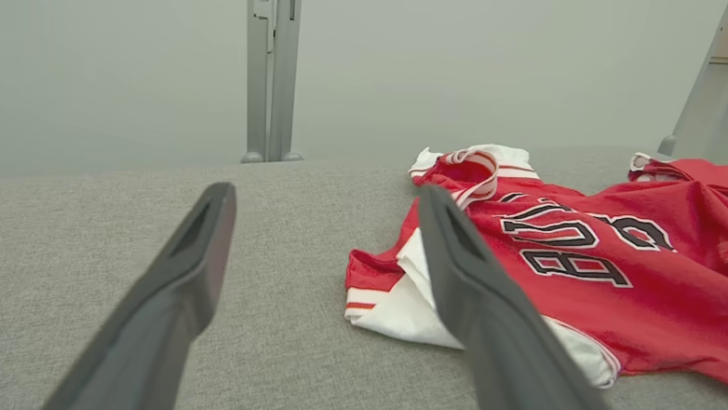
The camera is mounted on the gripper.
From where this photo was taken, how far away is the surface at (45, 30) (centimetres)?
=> 56.1 centimetres
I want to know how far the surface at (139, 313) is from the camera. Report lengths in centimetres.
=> 6.6 centimetres
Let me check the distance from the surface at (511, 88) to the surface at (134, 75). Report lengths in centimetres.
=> 67.5 centimetres
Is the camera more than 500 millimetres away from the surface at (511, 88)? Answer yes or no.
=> Yes
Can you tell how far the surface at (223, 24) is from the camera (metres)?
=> 0.647 metres
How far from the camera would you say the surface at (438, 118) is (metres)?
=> 0.867 metres
